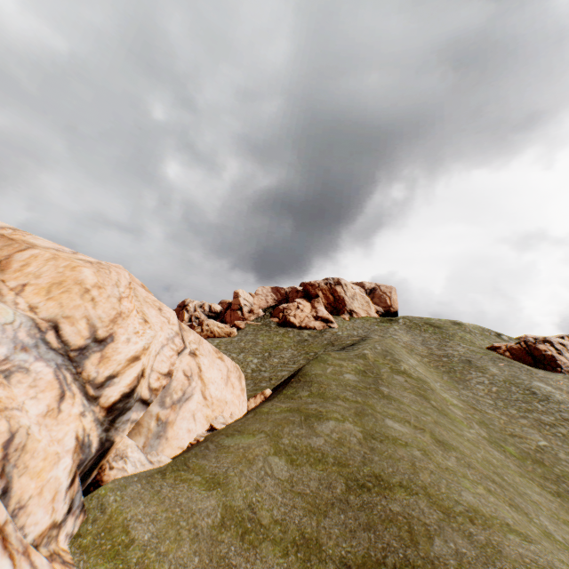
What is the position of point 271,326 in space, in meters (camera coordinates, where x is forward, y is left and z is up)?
(59.66, 2.70, -8.86)

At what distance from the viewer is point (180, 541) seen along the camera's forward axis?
25.1ft

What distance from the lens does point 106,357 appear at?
9.20 metres

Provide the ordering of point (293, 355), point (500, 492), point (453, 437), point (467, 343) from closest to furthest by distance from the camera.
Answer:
point (500, 492) → point (453, 437) → point (293, 355) → point (467, 343)

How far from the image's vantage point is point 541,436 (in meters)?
21.1

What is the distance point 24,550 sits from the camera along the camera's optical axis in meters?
4.61

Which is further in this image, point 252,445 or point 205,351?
point 205,351

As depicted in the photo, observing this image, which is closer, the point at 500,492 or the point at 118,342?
the point at 118,342

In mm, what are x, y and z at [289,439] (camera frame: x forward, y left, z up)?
(12711, -218, -6931)

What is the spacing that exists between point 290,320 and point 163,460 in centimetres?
4973

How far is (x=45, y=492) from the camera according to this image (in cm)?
634

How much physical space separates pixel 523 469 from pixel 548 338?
137 feet

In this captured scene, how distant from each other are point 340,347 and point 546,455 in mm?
24044

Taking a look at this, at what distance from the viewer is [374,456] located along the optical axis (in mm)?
11758

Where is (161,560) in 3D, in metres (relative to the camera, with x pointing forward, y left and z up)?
(7.12, 3.08, -6.91)

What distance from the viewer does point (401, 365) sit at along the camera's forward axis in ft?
87.9

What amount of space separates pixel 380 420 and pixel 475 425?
33.2 ft

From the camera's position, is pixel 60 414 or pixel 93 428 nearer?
pixel 60 414

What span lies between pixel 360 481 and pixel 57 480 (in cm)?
931

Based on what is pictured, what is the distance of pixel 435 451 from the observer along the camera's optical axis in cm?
1316

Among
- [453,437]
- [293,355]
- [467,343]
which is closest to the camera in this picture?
[453,437]

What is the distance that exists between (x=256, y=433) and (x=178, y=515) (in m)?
5.07

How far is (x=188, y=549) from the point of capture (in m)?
7.55
